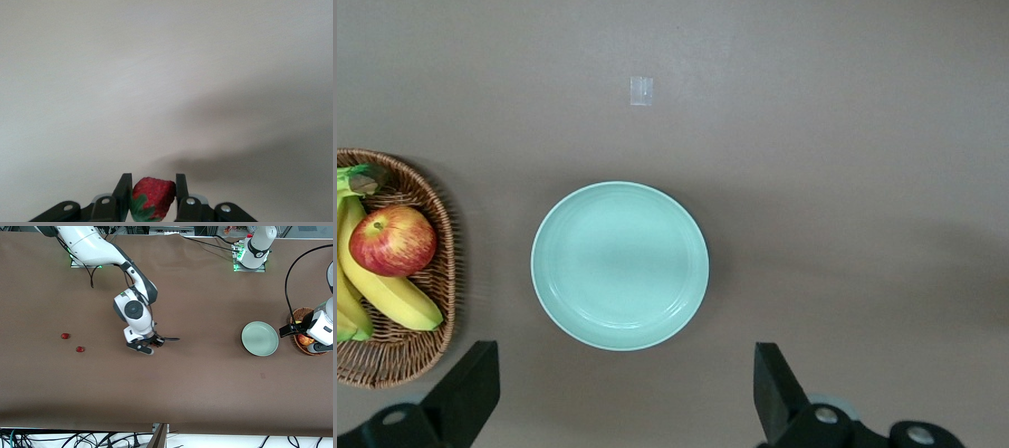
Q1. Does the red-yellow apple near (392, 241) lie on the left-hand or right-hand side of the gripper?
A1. Left.

